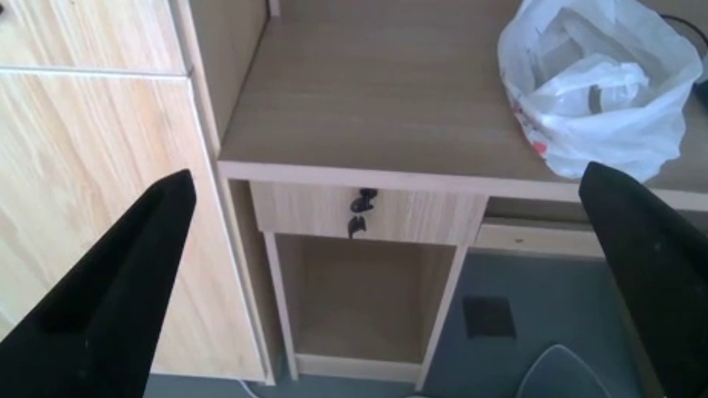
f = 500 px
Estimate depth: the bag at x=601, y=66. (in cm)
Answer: Around 47.6 centimeters.
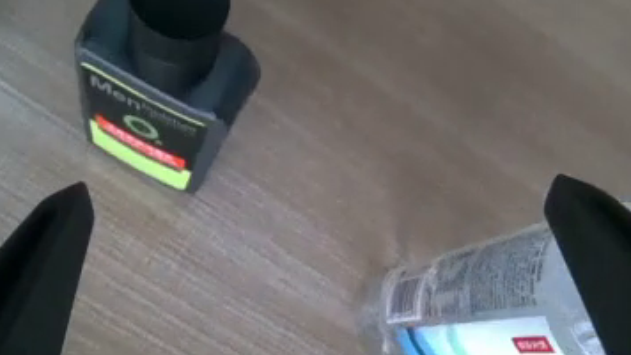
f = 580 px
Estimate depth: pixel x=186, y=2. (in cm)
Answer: Around 18.6 centimeters.
